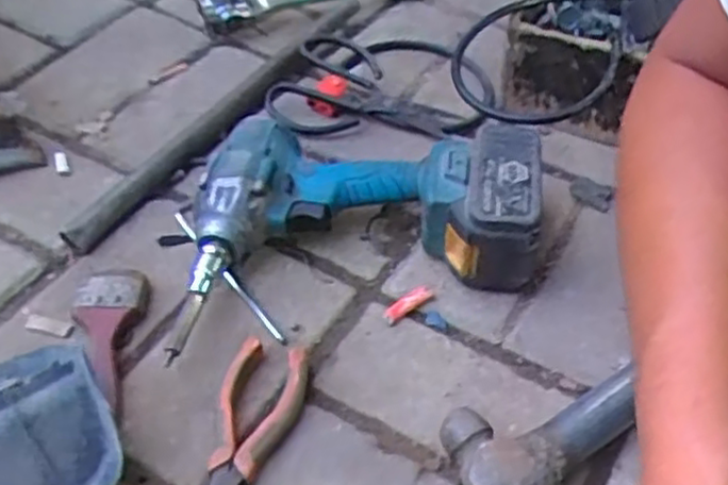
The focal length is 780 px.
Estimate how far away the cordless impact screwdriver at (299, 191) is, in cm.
56.6
